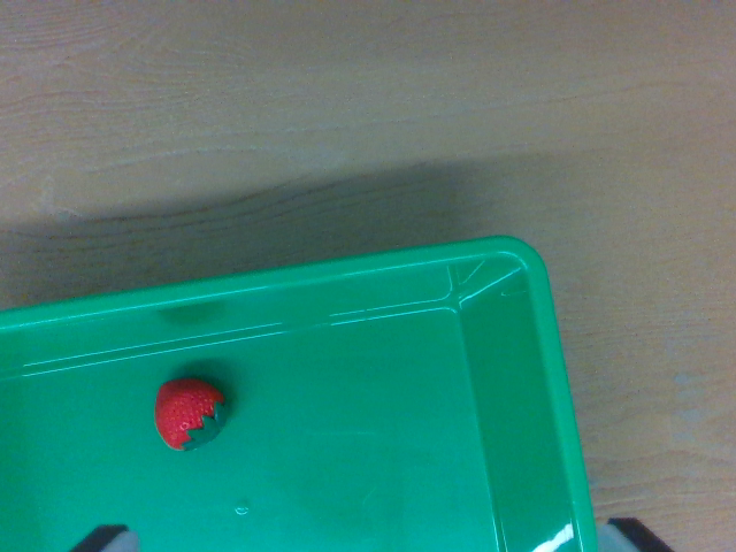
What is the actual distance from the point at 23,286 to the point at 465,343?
31.2cm

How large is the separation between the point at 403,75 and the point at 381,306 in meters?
0.170

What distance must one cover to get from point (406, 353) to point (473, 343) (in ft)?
0.160

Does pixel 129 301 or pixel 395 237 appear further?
pixel 395 237

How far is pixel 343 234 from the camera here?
1.662 feet

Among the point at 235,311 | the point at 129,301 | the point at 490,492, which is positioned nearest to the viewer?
the point at 129,301

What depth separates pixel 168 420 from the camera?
45.2 cm

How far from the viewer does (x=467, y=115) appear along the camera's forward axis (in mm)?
515

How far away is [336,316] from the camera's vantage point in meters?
0.498

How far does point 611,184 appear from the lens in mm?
517

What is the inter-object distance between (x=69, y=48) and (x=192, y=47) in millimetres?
86

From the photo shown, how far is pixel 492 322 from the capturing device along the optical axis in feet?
1.451

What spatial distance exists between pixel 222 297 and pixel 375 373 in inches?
6.32

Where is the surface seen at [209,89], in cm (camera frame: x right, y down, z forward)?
(-11.7, -13.9, 50.6)

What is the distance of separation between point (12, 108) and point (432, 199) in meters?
0.304

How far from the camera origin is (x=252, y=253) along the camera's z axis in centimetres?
50.3

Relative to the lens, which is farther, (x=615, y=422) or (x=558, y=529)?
(x=615, y=422)

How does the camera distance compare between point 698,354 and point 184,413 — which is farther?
point 698,354

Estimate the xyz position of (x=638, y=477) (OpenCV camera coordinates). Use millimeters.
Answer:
(190, 138, 506)

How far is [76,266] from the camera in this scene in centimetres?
49.7

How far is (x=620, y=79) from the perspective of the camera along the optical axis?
52.2 centimetres

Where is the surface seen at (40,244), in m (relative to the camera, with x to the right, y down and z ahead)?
(-0.233, -0.028, 0.496)

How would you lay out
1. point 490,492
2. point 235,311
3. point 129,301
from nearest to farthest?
point 129,301 < point 235,311 < point 490,492
